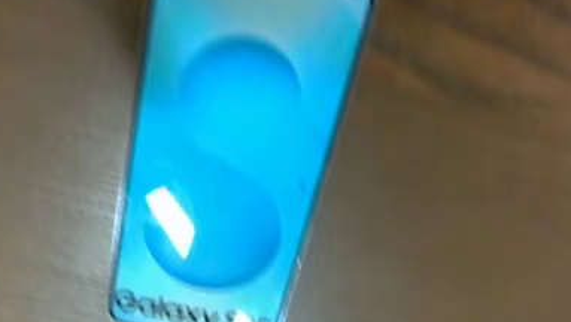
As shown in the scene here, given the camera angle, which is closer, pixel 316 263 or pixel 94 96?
pixel 94 96

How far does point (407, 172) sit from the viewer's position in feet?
0.605

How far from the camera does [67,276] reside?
7.25 inches

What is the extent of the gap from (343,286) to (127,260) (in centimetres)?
8.7

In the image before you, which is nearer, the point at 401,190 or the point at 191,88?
the point at 191,88

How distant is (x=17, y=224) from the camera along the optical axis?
17.5 cm

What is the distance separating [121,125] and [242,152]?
4.5cm

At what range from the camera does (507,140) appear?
18.5 centimetres

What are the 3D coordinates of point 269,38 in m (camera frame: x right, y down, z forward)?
(-0.006, -0.038, 0.155)

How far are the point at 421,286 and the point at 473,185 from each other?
45mm

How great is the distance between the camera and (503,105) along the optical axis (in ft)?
0.592

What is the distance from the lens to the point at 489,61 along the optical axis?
17.5 centimetres

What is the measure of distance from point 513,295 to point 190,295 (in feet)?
0.429

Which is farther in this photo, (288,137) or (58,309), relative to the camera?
(58,309)

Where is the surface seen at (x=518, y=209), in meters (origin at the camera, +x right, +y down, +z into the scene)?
(0.086, 0.019, 0.194)

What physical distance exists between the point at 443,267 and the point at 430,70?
7.8cm

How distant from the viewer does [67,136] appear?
0.167 meters

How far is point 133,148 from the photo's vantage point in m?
0.164

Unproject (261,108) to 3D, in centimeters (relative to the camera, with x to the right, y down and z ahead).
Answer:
(-0.8, -1.7, 16.1)

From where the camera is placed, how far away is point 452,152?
18.4 centimetres

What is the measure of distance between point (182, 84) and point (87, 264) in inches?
3.34
